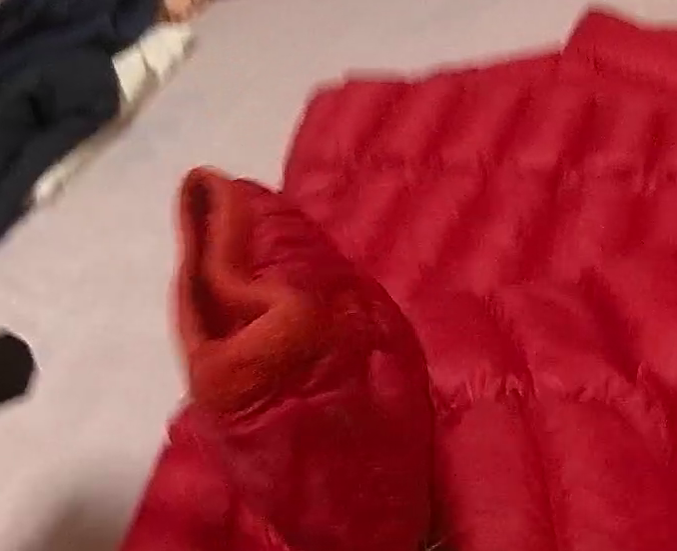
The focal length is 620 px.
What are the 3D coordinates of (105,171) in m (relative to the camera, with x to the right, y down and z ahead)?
(-0.217, -0.104, 0.547)

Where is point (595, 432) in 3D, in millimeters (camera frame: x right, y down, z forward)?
(71, 41, 156)

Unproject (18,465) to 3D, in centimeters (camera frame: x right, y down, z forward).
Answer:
(-18.8, 10.1, 31.2)

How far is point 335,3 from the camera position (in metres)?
0.625

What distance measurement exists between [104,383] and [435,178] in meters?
0.210

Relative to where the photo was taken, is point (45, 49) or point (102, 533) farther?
point (45, 49)

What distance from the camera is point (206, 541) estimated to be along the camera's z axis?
0.208m

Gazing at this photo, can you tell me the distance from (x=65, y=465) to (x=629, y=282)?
28.1cm

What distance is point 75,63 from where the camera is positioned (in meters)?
0.590

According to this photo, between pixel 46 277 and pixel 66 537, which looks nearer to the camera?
pixel 66 537

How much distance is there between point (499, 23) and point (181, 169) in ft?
0.896

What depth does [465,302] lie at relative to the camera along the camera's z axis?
8.12 inches

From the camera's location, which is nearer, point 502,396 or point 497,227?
point 502,396

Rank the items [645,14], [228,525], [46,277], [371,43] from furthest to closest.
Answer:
[371,43], [46,277], [645,14], [228,525]

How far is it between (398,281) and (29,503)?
230mm

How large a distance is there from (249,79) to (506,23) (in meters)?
0.235

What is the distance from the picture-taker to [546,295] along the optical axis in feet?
0.648

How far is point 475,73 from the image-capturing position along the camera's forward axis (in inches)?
12.44

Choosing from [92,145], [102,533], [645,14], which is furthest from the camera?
[92,145]

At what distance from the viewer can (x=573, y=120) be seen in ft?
0.850

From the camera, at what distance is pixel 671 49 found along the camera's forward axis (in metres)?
0.294

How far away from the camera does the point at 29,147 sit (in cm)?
56.0

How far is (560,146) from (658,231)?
0.063 metres
